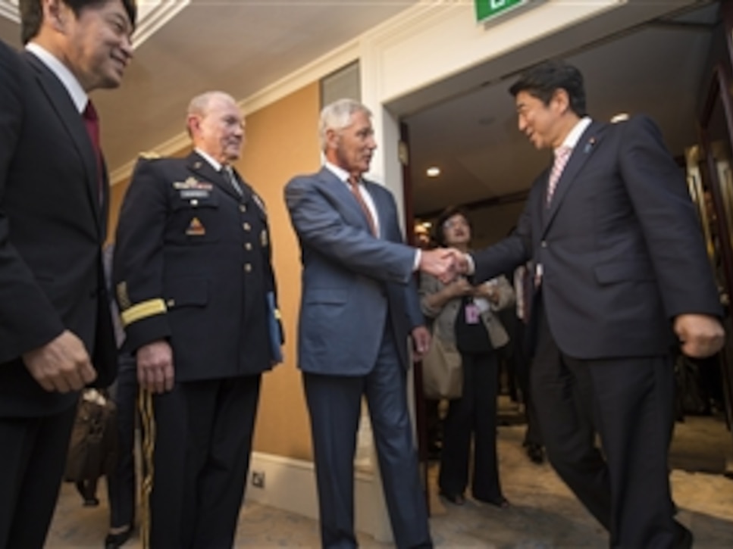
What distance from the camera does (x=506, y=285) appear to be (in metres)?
2.61

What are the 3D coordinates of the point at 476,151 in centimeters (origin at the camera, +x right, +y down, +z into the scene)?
(99, -111, 440)

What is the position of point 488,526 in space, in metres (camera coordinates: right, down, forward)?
(0.51, 1.05, 2.04)

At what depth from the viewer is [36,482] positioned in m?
0.79

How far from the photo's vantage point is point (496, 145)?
168 inches

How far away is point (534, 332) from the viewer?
5.43 feet

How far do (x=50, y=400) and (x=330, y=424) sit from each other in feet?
3.23

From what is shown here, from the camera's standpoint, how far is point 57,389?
69 centimetres

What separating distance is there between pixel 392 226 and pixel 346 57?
109 centimetres

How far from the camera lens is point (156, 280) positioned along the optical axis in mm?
1296

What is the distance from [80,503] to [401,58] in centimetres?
271

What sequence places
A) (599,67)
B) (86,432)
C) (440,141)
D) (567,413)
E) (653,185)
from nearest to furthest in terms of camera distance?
(653,185) → (567,413) → (86,432) → (599,67) → (440,141)

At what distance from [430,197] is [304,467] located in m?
4.23

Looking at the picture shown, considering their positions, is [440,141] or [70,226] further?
[440,141]

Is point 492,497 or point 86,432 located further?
point 492,497

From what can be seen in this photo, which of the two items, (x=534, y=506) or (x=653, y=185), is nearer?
(x=653, y=185)

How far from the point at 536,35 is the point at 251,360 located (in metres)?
1.58

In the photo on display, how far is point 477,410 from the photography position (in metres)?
2.44

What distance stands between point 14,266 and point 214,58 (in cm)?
219

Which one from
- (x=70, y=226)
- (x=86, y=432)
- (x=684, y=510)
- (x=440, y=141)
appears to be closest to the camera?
(x=70, y=226)

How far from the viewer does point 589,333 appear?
53.3 inches

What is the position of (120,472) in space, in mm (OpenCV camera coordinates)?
(-1006, 810, 1953)

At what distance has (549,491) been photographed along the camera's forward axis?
2.48 meters
